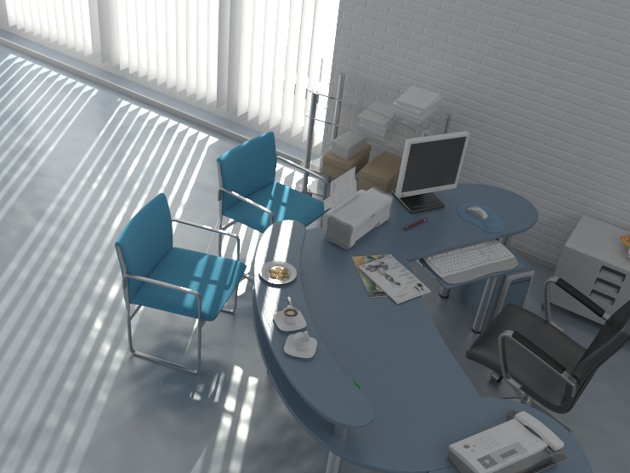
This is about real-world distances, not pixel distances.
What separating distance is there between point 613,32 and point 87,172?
353cm

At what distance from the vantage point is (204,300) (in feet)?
12.4

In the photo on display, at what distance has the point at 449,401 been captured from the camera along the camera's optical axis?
9.50 ft

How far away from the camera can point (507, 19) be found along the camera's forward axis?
444 centimetres

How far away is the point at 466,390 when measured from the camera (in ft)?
9.67

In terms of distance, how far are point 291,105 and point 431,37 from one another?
1.39 m

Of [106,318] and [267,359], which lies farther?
[106,318]

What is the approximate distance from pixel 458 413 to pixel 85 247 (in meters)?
2.74

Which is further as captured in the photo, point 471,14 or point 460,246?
point 471,14

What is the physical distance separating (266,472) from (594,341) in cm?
163

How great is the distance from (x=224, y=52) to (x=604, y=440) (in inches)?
151

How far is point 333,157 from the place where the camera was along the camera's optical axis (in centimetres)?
503

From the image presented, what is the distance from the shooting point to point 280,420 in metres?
3.71

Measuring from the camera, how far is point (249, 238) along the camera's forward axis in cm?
492

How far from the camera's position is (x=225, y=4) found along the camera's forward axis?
221 inches

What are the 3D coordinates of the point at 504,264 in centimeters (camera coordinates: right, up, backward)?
(95, -14, -377)

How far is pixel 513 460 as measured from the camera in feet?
8.44

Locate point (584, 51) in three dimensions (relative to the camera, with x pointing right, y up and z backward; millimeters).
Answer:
(1529, 1047, -4284)

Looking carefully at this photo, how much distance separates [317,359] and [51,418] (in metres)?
1.53

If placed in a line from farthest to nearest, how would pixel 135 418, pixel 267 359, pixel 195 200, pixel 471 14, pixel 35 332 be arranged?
pixel 195 200 > pixel 471 14 > pixel 35 332 > pixel 135 418 > pixel 267 359

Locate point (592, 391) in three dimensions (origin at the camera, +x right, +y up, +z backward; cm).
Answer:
(153, -86, -409)

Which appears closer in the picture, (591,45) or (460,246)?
(460,246)

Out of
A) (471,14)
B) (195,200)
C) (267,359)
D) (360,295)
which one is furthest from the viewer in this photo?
(195,200)
